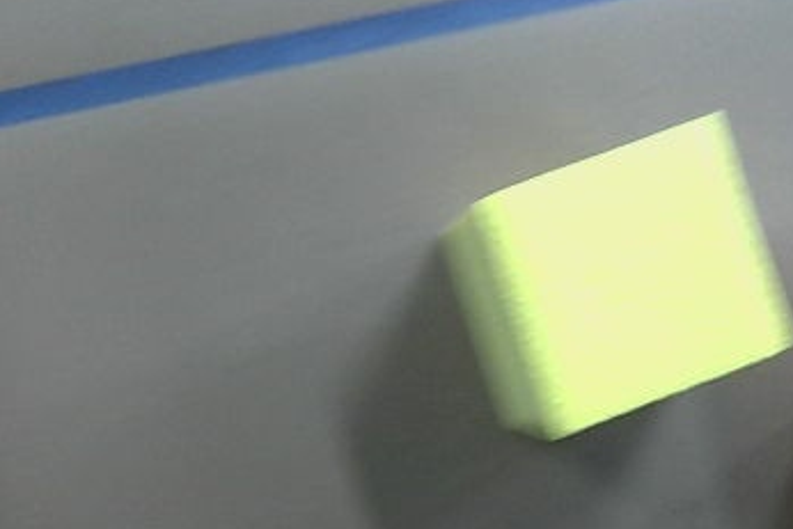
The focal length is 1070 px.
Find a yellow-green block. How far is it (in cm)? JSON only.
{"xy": [617, 282], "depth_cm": 25.3}
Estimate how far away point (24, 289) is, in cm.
29.7
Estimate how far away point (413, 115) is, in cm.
30.8
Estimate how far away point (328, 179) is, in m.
0.306
